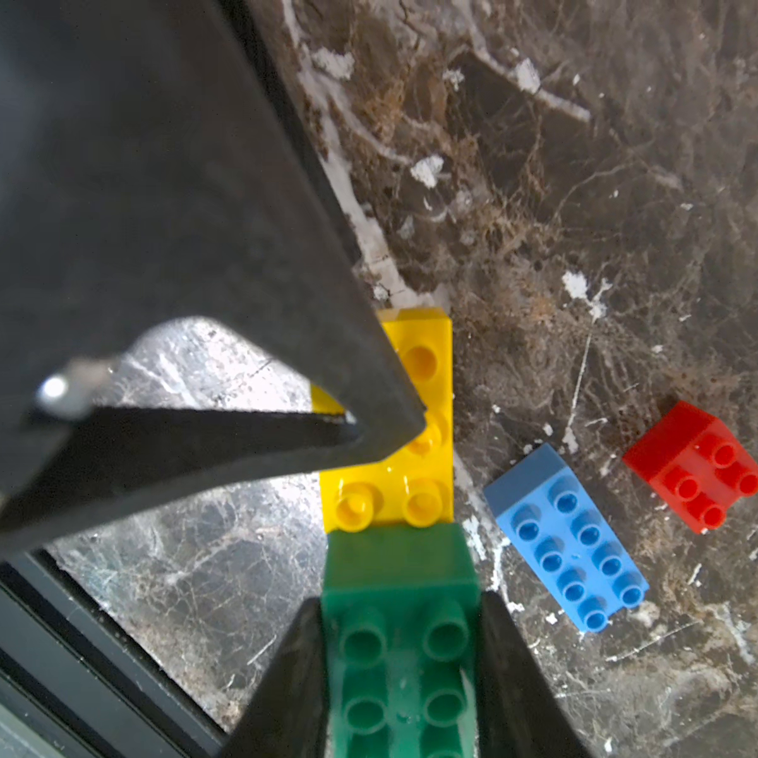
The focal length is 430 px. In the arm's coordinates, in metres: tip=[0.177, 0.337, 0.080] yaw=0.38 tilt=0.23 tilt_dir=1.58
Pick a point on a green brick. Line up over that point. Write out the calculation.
Green brick: at (398, 570)
Going straight down, the gripper lands at: (404, 620)
Gap right in the picture ≈ -0.002 m
Gap up in the picture ≈ 0.015 m
Picture right, in the arm's axes = (cos(yaw), sin(yaw)) = (cos(0.38), sin(0.38)) = (0.929, 0.371)
Picture up, in the arm's axes = (-sin(yaw), cos(yaw)) = (-0.371, 0.929)
Move = gap right * picture right + gap up * picture up = -0.002 * (0.929, 0.371) + 0.015 * (-0.371, 0.929) = (-0.007, 0.013) m
New position = tip + move = (0.177, 0.337) + (-0.007, 0.013) = (0.170, 0.350) m
Distance to move = sqrt((-0.007)^2 + 0.013^2) = 0.015 m
Lined up before the move (within 0.02 m)? 0.015 < 0.02, so yes
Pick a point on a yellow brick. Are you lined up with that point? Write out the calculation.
Yellow brick: at (389, 500)
Going straight down, the gripper lands at: (404, 620)
Gap right in the picture ≈ -0.003 m
Gap up in the picture ≈ 0.022 m
Picture right, in the arm's axes = (cos(yaw), sin(yaw)) = (cos(0.38), sin(0.38)) = (0.929, 0.371)
Picture up, in the arm's axes = (-sin(yaw), cos(yaw)) = (-0.371, 0.929)
Move = gap right * picture right + gap up * picture up = -0.003 * (0.929, 0.371) + 0.022 * (-0.371, 0.929) = (-0.011, 0.019) m
New position = tip + move = (0.177, 0.337) + (-0.011, 0.019) = (0.166, 0.356) m
Distance to move = sqrt((-0.011)^2 + 0.019^2) = 0.022 m
Lined up (within 0.02 m)? 0.022 >= 0.02, so no
